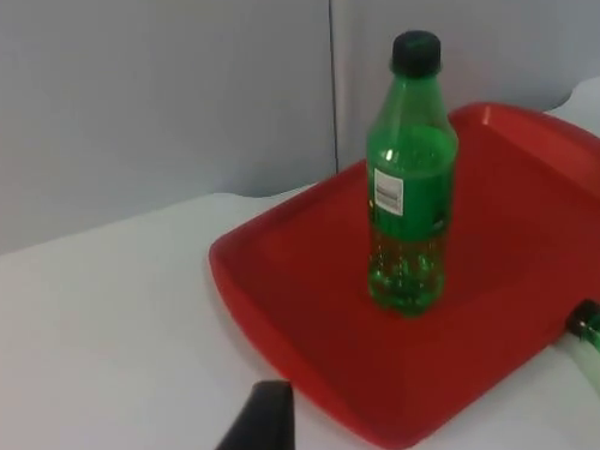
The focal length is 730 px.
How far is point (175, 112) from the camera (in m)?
0.644
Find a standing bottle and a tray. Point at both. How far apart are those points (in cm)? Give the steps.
Standing bottle: pixel (411, 186), depth ≈ 48.9 cm
Tray: pixel (526, 204), depth ≈ 68.5 cm
Gap across the image ≈ 13.2 cm
Depth gap = 68.5 - 48.9 = 19.6 cm
Straight-line distance = √(gap across the image² + depth gap²) = √(13.2² + 19.6²) = 23.6 cm
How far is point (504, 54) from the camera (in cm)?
74.7
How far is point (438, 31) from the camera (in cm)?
69.4
